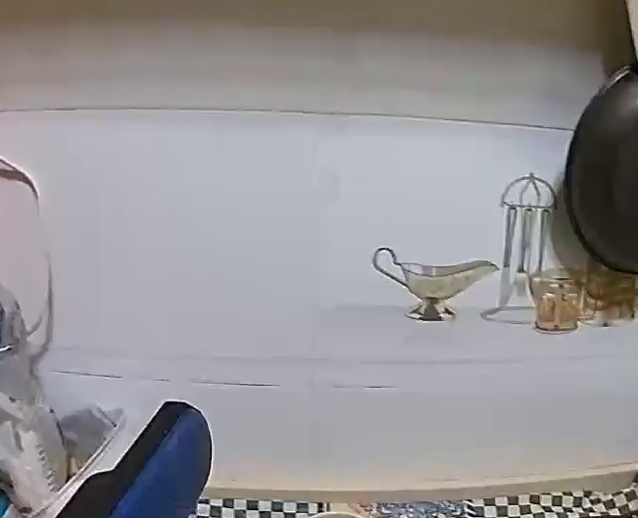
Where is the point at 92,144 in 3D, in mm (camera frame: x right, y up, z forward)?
(-244, 116, 600)

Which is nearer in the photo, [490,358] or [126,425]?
[126,425]

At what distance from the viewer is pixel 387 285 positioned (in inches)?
24.89

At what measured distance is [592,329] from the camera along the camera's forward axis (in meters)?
0.642

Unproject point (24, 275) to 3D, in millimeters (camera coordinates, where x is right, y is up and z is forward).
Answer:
(-341, -21, 633)

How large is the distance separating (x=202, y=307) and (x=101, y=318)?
121 mm

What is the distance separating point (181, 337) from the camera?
2.129 ft

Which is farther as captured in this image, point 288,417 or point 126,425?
point 288,417

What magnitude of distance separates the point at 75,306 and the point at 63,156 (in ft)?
0.538

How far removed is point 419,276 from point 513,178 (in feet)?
0.469

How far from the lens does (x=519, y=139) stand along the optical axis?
592mm

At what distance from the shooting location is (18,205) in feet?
2.017

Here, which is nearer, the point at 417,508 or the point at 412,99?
the point at 412,99

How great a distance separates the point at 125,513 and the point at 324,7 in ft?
1.830

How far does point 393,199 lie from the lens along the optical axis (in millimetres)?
610

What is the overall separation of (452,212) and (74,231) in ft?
1.339

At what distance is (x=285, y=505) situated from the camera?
67.5 cm

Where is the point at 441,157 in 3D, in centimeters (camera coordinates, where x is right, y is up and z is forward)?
(12.3, 10.4, 59.9)

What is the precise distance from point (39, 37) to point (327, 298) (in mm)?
425

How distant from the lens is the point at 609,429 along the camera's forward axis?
675mm

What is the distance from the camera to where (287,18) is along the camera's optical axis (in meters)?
0.568
